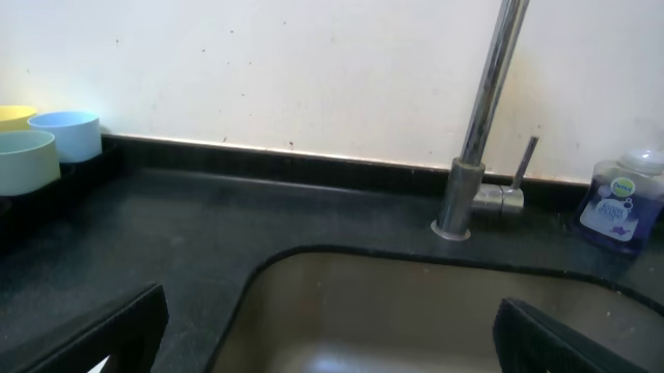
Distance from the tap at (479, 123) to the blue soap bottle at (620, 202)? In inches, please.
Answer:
Around 7.7 in, point to point.
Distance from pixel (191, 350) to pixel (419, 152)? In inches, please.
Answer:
Around 14.3 in, point to point.
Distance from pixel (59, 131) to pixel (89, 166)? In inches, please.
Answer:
Around 2.1 in, point to point.
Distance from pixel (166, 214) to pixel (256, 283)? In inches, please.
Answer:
Around 6.6 in, point to point.
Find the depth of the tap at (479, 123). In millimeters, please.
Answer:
Somewhere near 351 mm.
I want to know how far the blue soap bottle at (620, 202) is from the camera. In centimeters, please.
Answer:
38.1 cm or so.
